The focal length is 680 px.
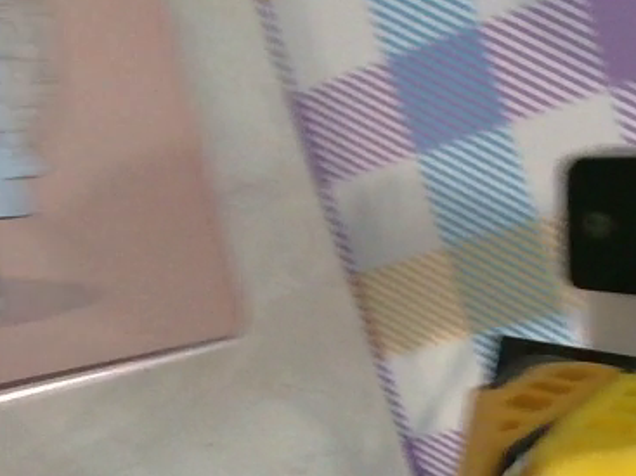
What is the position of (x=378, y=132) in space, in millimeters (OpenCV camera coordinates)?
(57, -96, 632)

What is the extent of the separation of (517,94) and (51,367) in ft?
1.642

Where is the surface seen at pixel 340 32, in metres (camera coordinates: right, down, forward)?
(0.022, -0.184, 0.632)

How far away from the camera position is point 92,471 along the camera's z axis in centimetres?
28.2

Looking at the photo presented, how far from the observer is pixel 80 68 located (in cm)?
21.6

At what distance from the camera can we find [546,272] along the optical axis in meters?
0.594

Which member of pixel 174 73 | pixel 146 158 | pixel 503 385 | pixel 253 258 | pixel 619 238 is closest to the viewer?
pixel 503 385

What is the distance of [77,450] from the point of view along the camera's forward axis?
10.98 inches

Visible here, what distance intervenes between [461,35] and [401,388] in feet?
1.091

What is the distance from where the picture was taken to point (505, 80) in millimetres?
586

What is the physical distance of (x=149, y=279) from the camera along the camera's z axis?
0.704 feet

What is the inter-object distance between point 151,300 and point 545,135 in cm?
45.5

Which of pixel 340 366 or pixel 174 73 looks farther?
pixel 340 366

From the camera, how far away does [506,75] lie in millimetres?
585

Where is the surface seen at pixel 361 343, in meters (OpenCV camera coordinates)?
(0.038, 0.091, 0.578)

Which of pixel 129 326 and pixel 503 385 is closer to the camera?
pixel 503 385

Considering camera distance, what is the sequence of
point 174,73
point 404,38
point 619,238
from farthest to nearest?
point 404,38 > point 174,73 > point 619,238

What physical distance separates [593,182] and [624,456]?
9.2 cm

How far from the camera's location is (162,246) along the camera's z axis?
8.87 inches

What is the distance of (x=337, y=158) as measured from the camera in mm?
650

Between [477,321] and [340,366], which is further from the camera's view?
[477,321]

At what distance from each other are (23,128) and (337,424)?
0.356 meters

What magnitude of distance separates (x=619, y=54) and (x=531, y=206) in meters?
0.144
